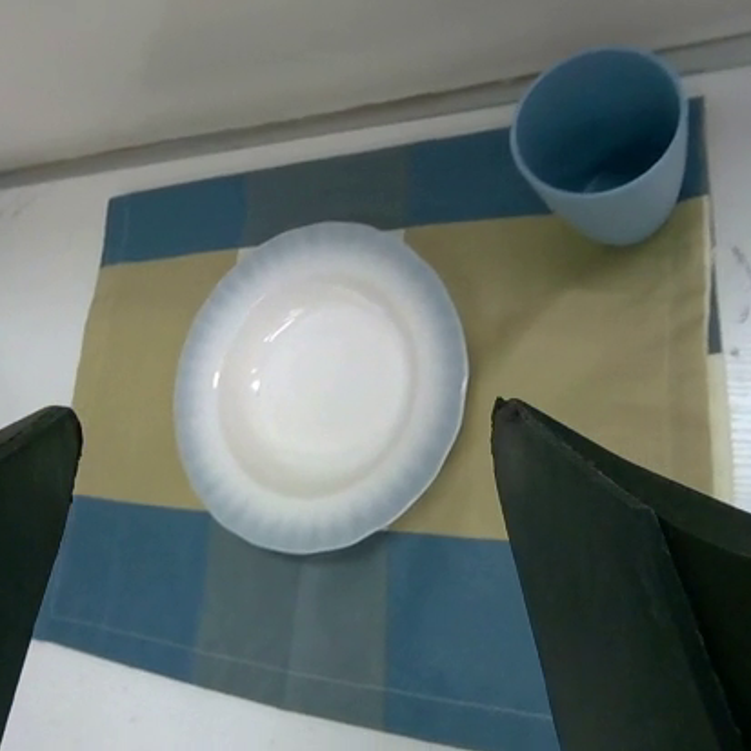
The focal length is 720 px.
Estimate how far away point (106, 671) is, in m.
0.507
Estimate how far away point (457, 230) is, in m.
0.462
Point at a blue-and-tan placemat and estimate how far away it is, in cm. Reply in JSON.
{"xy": [397, 633], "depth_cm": 41.1}
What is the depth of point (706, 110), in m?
0.409
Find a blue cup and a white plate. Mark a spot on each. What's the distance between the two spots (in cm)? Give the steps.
Blue cup: at (602, 120), depth ≈ 38.0 cm
White plate: at (324, 370), depth ≈ 47.4 cm
Difference in the image plane ≈ 20.1 cm
Depth difference = 47.4 − 38.0 = 9.4 cm
Total distance = √(difference in the image plane² + depth difference²) = √(20.1² + 9.4²) = 22.2 cm
